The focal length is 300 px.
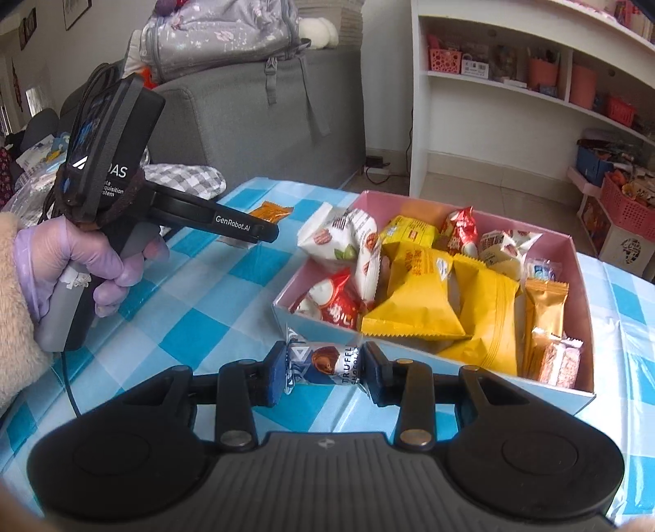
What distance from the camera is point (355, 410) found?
0.208 metres

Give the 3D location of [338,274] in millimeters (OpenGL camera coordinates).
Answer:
(10, 2, -219)

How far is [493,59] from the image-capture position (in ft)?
2.315

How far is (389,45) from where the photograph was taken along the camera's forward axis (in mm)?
863

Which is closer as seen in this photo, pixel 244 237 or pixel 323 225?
pixel 244 237

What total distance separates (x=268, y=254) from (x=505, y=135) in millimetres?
1121

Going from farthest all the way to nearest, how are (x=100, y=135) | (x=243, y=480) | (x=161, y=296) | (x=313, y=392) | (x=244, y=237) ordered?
(x=161, y=296)
(x=313, y=392)
(x=244, y=237)
(x=100, y=135)
(x=243, y=480)

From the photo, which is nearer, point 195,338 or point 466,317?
point 466,317

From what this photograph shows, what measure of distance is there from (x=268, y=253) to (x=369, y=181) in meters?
0.894

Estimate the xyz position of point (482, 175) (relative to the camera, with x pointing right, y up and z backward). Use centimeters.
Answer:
(65.9, 42.9, -110.0)

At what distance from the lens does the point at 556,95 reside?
0.635m

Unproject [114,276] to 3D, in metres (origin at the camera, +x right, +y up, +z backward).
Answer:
(-0.134, 0.001, -0.162)

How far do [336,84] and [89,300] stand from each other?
88.5cm

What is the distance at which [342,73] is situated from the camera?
31.40 inches

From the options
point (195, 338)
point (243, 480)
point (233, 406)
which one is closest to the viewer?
point (243, 480)

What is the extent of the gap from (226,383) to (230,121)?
1.728ft

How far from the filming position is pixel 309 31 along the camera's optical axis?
0.612 metres

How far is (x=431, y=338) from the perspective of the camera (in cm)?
19.7

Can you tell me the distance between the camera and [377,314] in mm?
198

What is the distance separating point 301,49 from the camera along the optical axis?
55.7cm

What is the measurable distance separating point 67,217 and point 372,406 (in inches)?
9.48

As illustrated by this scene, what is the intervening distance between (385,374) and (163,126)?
56.8 cm
